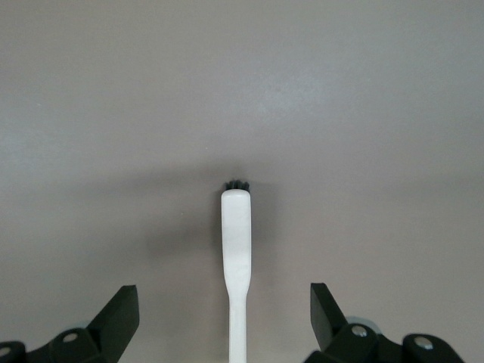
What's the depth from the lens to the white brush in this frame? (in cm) 37.5
